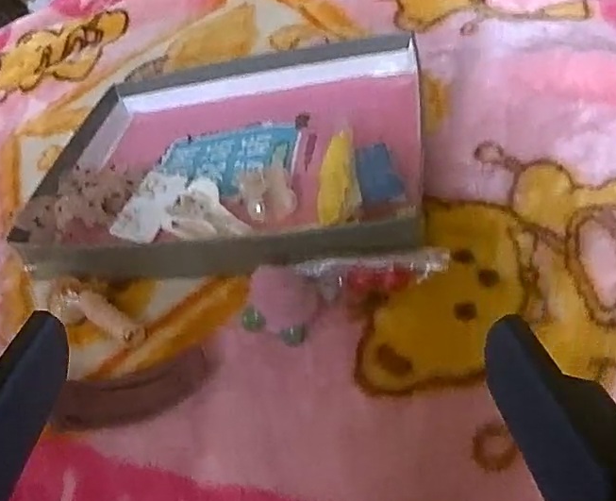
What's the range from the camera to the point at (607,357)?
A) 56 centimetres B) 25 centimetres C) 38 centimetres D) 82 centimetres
B
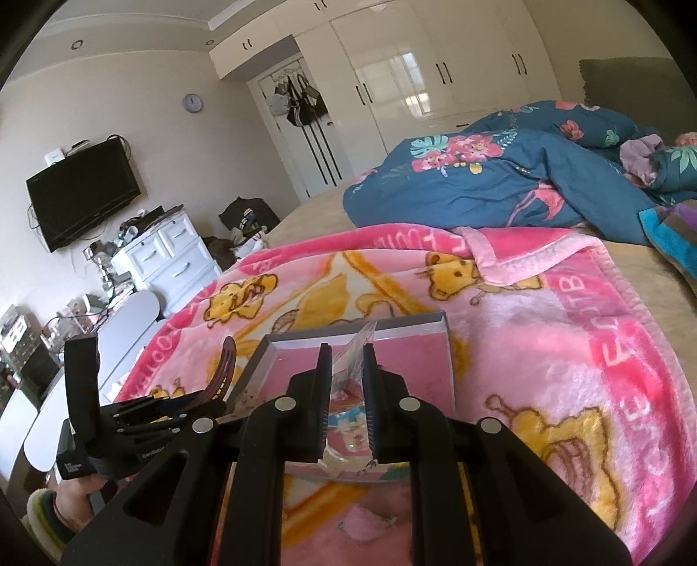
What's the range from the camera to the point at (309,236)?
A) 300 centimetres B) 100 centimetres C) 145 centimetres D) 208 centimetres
B
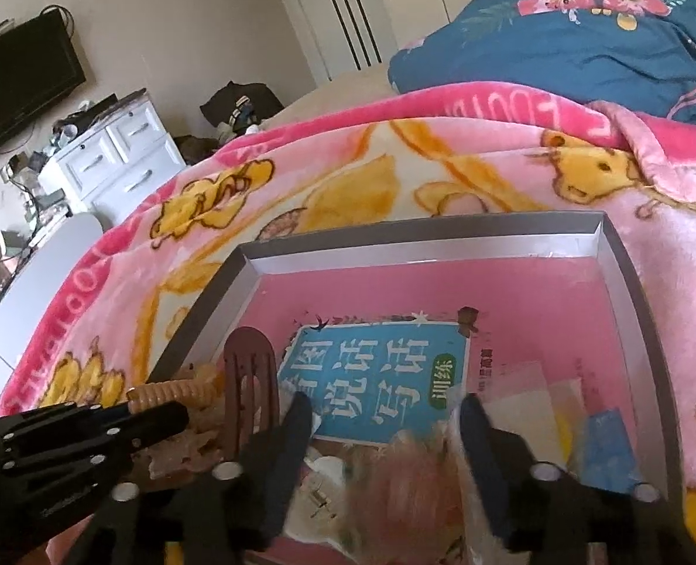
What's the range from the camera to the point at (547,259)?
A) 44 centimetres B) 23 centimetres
B
